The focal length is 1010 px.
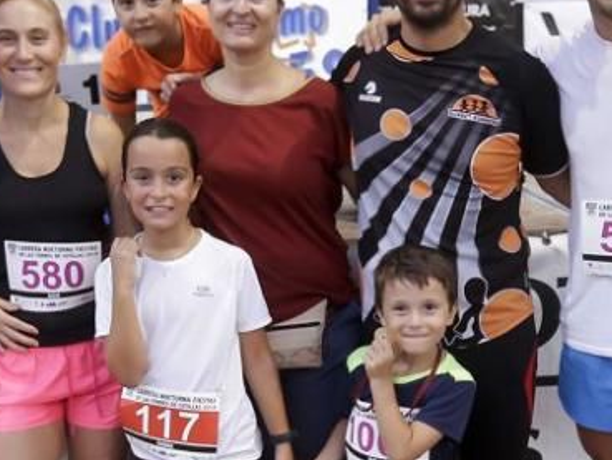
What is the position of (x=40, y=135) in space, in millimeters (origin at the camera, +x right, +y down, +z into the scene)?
(-608, -213, 2357)

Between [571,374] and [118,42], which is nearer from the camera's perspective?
[571,374]

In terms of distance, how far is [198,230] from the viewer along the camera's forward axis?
2.25 metres

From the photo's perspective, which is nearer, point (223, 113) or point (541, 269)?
point (223, 113)

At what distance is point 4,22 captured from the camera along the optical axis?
2293mm

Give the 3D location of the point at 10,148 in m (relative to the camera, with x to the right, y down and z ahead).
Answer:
(-0.67, -0.18, 2.34)

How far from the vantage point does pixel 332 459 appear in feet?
7.52

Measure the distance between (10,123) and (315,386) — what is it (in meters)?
0.93

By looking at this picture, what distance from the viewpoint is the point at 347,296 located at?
92.7 inches

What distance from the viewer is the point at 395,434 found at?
209 cm

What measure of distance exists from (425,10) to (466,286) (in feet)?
1.96

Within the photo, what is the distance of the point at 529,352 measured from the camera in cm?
231

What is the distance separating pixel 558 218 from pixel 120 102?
133 centimetres

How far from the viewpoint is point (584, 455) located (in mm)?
2986

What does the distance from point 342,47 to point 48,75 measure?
4.01 m

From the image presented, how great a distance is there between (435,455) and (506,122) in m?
0.75

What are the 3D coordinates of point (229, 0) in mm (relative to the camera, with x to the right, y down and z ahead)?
(-162, -484, 2211)

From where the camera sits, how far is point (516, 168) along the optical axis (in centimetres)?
226

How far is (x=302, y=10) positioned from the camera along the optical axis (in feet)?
20.0

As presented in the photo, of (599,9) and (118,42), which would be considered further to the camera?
(118,42)

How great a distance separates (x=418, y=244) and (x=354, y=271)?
0.89 feet
